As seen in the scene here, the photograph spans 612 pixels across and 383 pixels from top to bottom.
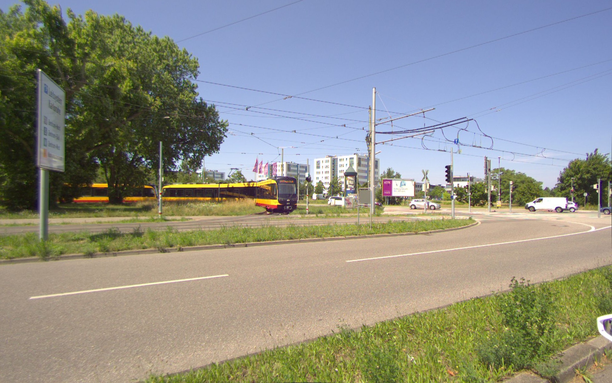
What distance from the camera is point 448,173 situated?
1975 centimetres

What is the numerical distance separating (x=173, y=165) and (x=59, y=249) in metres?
34.4

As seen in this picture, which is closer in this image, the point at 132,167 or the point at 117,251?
the point at 117,251

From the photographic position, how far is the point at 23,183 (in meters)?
21.8

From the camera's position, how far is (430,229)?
14926mm

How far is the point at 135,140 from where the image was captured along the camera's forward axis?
112 ft

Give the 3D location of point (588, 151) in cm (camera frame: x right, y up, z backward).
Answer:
(5169, 751, -5795)

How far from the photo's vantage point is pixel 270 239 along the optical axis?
10602 millimetres

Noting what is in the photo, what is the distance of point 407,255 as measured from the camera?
8.12 meters

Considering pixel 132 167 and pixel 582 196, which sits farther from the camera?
pixel 582 196

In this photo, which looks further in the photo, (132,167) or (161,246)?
(132,167)

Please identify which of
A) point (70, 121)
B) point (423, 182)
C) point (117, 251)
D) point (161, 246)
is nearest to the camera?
point (117, 251)

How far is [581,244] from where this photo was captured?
1016 cm

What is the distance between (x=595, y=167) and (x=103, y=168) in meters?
77.5

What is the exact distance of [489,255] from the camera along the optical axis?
8131 mm

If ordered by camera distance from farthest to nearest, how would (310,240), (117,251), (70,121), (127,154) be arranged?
(127,154)
(70,121)
(310,240)
(117,251)

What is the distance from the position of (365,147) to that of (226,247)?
26516 mm

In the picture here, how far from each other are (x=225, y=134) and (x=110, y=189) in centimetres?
1442

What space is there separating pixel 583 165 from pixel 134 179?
72.8 metres

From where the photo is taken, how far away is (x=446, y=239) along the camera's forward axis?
11229mm

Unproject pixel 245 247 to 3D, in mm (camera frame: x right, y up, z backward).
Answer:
(-1870, -1539, -9346)

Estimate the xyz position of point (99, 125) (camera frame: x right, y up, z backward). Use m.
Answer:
(-15.57, 4.89, -23.43)

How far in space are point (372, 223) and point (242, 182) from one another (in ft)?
105
